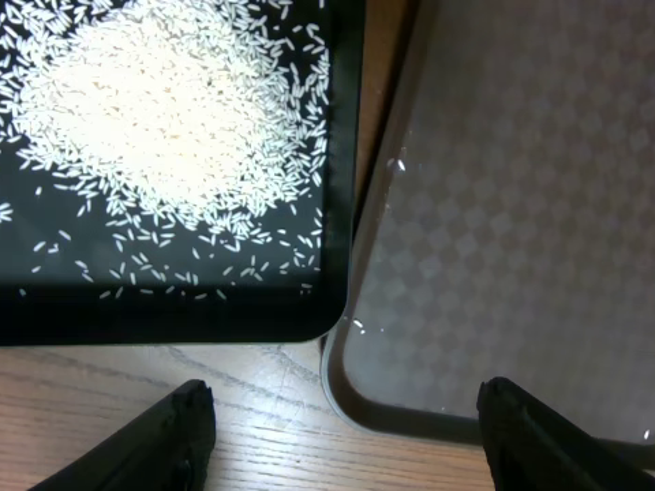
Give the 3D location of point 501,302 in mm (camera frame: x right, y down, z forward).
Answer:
(109, 35, 273)

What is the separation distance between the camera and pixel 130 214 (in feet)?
0.767

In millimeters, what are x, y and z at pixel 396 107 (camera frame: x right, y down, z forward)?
(38, -75, 239)

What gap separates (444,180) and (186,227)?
0.145 meters

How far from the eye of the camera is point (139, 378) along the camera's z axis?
25.7 centimetres

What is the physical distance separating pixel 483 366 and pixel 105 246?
0.234m

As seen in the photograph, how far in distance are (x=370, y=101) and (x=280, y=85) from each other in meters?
0.049

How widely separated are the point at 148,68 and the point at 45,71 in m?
0.047

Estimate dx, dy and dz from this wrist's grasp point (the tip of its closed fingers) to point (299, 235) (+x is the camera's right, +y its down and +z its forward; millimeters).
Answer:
(-18, -40, 153)

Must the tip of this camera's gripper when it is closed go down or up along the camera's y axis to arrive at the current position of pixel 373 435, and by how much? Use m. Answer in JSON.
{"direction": "down", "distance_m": 0.088}

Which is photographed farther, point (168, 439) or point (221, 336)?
point (221, 336)

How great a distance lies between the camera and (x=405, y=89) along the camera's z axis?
238mm

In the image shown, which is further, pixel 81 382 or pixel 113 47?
pixel 81 382

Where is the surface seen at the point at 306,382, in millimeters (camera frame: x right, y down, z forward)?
(-13, 83, 269)

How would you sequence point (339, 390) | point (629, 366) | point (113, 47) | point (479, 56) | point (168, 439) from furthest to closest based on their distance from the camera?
point (629, 366)
point (339, 390)
point (479, 56)
point (113, 47)
point (168, 439)

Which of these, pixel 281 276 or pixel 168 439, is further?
pixel 281 276

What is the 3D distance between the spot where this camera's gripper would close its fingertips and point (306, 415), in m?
0.193

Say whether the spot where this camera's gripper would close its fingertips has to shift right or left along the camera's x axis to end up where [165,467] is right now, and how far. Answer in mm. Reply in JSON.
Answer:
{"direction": "left", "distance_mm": 29}

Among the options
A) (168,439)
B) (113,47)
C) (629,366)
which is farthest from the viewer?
(629,366)

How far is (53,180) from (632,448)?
408 mm

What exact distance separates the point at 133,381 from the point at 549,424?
24.3 centimetres

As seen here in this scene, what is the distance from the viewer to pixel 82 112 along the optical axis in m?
0.221

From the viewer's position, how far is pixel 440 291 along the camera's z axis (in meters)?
0.266

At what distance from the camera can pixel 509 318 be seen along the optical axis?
0.276 m

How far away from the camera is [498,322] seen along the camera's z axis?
27.6cm

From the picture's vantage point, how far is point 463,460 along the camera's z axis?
0.296 metres

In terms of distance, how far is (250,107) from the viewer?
0.229m
